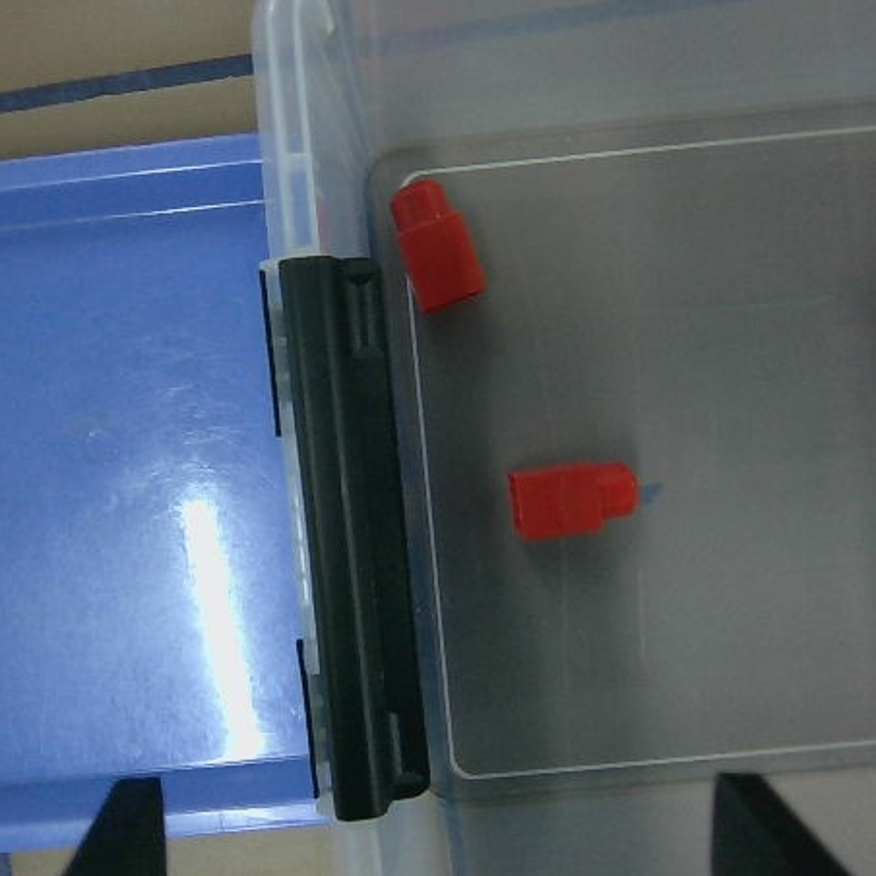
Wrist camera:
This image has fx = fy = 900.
Q1. Longest visible extent of the red block at (435,241) (inches)?
A1. 2.3 inches

Q2. What gripper opening do I need for the red block at (435,241) (inches)?
A2. 1.3 inches

Q3. Report the depth value at the red block at (435,241). Give it in inches.
A3. 16.1 inches

